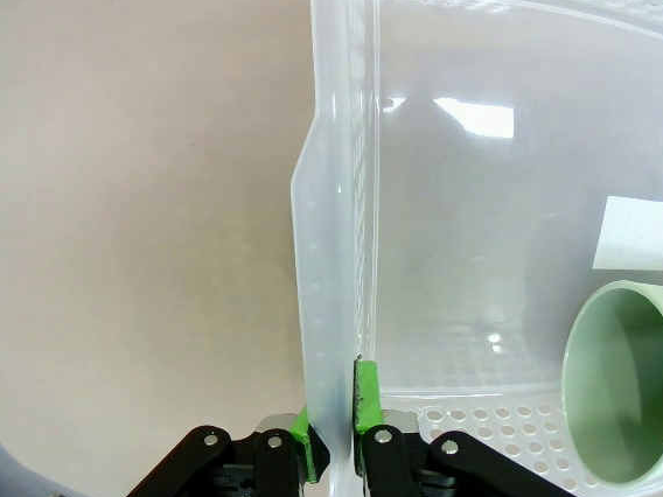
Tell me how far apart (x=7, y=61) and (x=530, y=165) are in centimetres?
29.7

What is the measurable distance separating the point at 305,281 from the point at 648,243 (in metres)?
0.186

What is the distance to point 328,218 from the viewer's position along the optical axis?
0.093 metres

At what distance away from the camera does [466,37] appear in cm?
15.4

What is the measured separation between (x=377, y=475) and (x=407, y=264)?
0.123 m

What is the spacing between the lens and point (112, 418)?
0.285 meters

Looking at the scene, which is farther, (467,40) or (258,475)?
(467,40)

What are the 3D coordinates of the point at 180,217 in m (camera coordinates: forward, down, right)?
(0.207, -0.016, -0.077)

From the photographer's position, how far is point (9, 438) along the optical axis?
35.5 centimetres

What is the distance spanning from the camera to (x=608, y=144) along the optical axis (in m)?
0.161

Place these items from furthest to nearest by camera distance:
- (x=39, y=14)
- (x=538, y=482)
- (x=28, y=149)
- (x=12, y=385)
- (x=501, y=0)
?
(x=12, y=385) → (x=28, y=149) → (x=39, y=14) → (x=501, y=0) → (x=538, y=482)

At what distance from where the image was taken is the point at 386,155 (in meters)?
0.178

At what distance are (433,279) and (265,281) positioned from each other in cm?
8.4

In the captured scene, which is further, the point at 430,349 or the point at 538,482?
the point at 430,349

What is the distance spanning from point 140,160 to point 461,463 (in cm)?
19.5

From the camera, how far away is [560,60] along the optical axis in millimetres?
150

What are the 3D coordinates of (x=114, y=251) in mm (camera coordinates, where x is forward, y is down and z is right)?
(222, 1, -125)

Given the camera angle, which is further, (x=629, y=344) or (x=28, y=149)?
(x=28, y=149)

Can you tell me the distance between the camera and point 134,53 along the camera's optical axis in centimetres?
17.6

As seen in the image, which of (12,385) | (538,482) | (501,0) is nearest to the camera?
(538,482)

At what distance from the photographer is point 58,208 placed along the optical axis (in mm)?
218

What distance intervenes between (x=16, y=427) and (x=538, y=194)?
0.514 meters

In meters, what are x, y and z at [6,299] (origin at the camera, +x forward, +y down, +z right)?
(0.259, 0.037, -0.254)
